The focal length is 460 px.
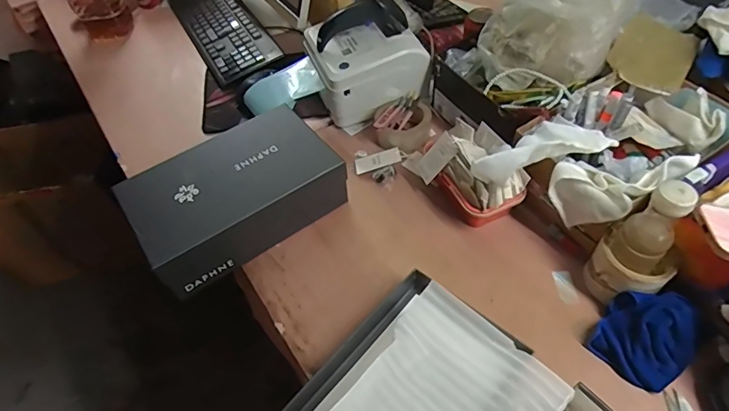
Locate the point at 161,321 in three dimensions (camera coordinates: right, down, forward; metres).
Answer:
(-0.592, 0.337, 1.337)

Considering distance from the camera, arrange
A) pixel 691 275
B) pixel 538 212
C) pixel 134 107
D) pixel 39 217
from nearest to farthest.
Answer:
pixel 691 275
pixel 538 212
pixel 134 107
pixel 39 217

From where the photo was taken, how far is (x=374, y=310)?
0.597 meters

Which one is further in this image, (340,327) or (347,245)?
(347,245)

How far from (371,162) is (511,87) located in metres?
0.261

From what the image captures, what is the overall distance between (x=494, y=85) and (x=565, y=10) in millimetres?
151

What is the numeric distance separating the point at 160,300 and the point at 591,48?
1.263m

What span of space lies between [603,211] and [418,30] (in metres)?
0.566

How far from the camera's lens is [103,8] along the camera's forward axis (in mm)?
1023

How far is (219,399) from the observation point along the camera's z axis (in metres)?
1.285

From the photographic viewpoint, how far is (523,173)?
0.646 m

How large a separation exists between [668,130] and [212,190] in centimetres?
70.2

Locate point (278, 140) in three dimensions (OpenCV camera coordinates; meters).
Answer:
(-0.135, -0.101, 0.715)

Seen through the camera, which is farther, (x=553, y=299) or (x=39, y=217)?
(x=39, y=217)

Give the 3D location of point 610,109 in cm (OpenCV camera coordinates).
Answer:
(36.4, -14.2, 67.7)

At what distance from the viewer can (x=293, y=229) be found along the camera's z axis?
0.713 meters

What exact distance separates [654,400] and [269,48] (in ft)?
2.959

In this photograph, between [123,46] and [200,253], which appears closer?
[200,253]

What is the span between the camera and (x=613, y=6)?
655 mm

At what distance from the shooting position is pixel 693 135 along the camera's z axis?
678 mm

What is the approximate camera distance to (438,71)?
81.2 cm

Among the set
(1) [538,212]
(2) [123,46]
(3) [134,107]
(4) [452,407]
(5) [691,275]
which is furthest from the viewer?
(2) [123,46]

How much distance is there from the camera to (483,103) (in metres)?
0.800
